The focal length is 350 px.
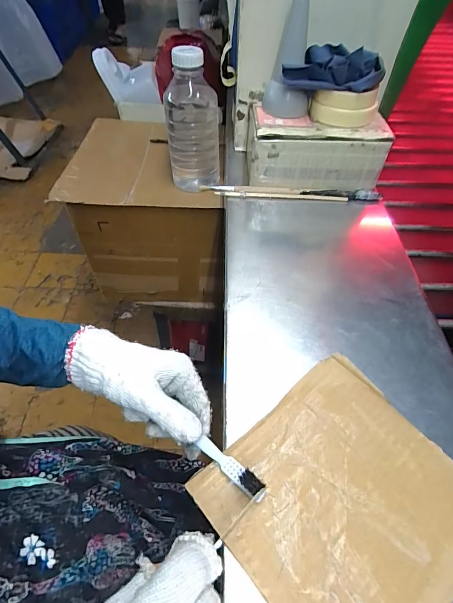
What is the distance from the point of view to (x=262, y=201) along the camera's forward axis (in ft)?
1.77

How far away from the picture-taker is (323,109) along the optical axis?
493 millimetres

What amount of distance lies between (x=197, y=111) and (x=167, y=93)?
0.194 ft

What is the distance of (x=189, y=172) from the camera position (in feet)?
2.16

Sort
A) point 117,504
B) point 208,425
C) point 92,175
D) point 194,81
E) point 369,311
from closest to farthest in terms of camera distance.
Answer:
1. point 208,425
2. point 117,504
3. point 369,311
4. point 194,81
5. point 92,175

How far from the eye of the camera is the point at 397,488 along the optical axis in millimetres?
268

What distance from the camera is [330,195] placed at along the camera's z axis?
1.744 feet

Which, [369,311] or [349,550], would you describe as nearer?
[349,550]

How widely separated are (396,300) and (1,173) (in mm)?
2312

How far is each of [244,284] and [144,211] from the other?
33.1 centimetres

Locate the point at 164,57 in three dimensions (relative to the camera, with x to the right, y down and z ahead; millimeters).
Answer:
(-140, -552, 787)

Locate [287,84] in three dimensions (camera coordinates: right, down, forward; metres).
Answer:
(0.084, -0.299, 0.479)

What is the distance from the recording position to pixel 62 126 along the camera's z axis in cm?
246.3

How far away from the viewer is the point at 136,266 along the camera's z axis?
77.9cm

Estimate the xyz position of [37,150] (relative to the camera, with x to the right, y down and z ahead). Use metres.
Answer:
(-1.220, -0.975, 2.251)

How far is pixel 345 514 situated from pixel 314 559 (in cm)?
3.8

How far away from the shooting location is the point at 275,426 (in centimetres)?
29.9

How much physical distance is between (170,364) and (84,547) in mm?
160

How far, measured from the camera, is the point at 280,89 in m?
0.50

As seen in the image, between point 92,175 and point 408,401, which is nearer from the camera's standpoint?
point 408,401

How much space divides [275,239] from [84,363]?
0.41 m

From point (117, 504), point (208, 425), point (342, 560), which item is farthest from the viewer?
point (117, 504)
